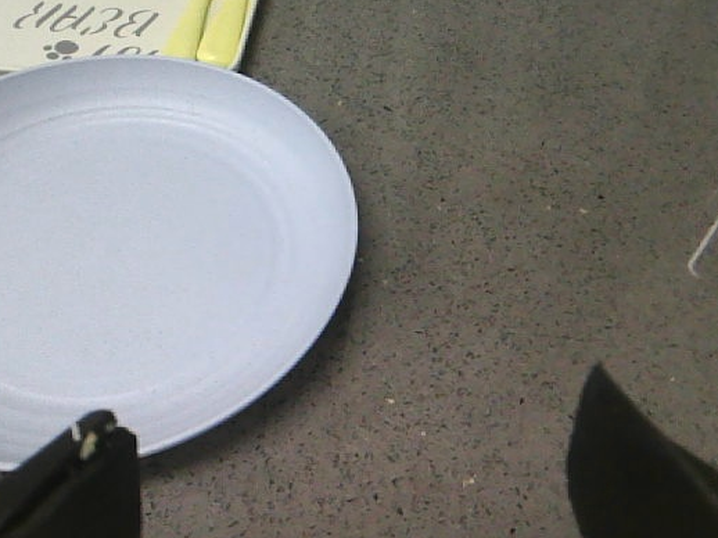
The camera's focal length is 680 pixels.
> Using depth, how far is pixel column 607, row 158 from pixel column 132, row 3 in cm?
30.6 cm
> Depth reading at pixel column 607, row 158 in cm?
37.5 cm
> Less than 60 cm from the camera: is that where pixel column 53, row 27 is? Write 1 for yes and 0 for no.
1
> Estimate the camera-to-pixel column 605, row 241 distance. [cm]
34.0 cm
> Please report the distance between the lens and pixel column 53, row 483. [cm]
8.7 cm
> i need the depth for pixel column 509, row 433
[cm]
27.6 cm
